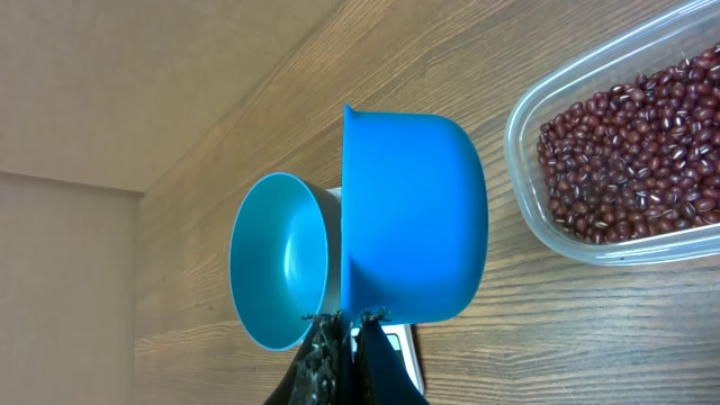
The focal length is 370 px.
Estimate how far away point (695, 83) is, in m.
0.197
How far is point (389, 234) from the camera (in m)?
0.089
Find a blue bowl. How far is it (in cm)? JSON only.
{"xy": [286, 230], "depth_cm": 42.4}
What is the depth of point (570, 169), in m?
0.225
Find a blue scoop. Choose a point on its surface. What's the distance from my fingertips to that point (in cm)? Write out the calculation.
Where the fingertips would meet: at (356, 335), depth ≈ 9.5 cm
Blue scoop: at (413, 206), depth ≈ 9.0 cm
Ahead = object depth - fingertip depth = 9.0 - 9.5 = -0.5 cm
Right of the fingertips ≈ 1.4 cm
Down from the fingertips ≈ -3.3 cm
Distance = √(ahead² + right² + down²) = √((-0.5)² + 1.4² + (-3.3)²) = 3.6 cm
